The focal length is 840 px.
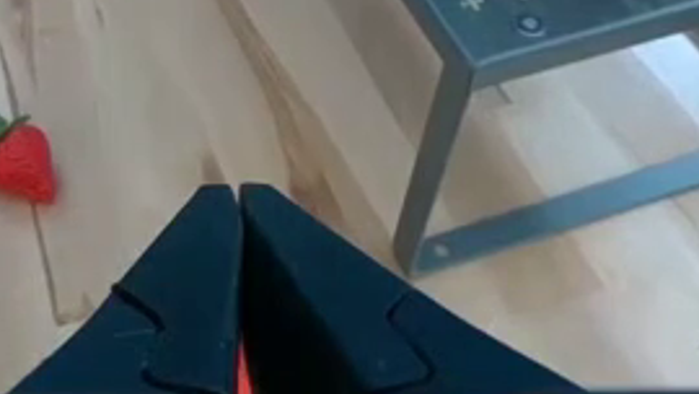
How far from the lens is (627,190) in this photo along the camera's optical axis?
1.344 feet

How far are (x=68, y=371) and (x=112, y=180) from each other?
329mm

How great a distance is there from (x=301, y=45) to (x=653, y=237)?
0.592 feet

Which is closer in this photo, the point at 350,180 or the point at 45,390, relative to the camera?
the point at 45,390

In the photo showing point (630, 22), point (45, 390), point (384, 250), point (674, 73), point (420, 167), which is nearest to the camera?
point (45, 390)

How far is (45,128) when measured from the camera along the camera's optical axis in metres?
0.39

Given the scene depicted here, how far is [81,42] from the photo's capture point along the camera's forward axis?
0.42 meters

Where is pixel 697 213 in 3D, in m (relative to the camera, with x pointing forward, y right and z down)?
(0.407, 0.147, 0.005)

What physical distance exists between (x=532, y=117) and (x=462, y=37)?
171 mm

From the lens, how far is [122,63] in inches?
16.33

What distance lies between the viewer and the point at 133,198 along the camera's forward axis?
1.225 feet

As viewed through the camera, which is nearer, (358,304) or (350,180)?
(358,304)

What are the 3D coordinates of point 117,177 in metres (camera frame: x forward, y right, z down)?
(0.378, -0.106, -0.008)

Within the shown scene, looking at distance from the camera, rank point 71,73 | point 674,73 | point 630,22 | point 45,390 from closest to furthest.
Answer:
point 45,390 → point 630,22 → point 71,73 → point 674,73

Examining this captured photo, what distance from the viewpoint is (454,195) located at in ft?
1.30

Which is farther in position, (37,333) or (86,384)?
(37,333)

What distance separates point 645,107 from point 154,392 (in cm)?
41.0

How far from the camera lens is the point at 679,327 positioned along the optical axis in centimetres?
37.5

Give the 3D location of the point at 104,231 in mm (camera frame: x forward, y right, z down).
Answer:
(363, -107, 16)

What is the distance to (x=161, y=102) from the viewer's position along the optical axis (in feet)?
1.33

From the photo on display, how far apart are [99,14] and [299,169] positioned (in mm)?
142

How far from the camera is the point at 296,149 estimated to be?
0.40m

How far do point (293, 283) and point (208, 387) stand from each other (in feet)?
0.07
